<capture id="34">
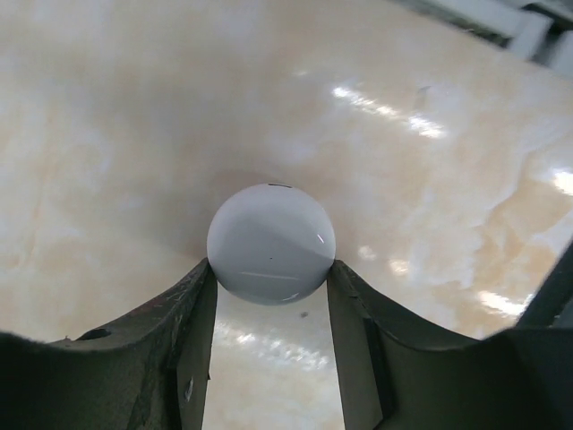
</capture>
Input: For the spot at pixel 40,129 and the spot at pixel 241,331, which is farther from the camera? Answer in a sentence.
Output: In this photo, of the spot at pixel 40,129 and the spot at pixel 241,331, the more distant one is the spot at pixel 241,331.
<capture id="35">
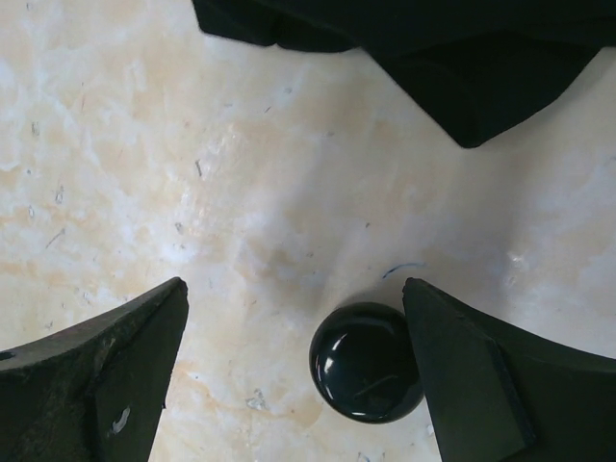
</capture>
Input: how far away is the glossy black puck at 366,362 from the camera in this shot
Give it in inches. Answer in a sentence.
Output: The range from the camera to the glossy black puck at 366,362 is 5.6 inches.
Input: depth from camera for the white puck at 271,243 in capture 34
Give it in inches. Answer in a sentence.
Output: The white puck at 271,243 in capture 34 lies at roughly 5.1 inches from the camera.
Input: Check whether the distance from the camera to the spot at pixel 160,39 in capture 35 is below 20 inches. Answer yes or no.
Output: yes
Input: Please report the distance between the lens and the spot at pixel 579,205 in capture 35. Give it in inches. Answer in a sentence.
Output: Measured from the camera, the spot at pixel 579,205 in capture 35 is 5.2 inches away.
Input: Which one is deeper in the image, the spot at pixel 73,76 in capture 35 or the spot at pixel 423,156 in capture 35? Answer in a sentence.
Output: From the camera's viewpoint, the farther of the spot at pixel 423,156 in capture 35 and the spot at pixel 73,76 in capture 35 is the spot at pixel 73,76 in capture 35.
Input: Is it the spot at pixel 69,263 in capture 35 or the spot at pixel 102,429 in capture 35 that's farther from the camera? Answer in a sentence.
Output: In terms of distance to the camera, between the spot at pixel 69,263 in capture 35 and the spot at pixel 102,429 in capture 35 the larger belongs to the spot at pixel 69,263 in capture 35.
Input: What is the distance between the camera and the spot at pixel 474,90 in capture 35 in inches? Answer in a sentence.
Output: From where the picture was taken, the spot at pixel 474,90 in capture 35 is about 4.7 inches away.
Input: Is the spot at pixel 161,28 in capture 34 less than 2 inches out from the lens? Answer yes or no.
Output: no
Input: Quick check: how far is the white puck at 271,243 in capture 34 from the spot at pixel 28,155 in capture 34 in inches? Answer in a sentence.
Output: The real-world distance between the white puck at 271,243 in capture 34 and the spot at pixel 28,155 in capture 34 is approximately 4.1 inches.
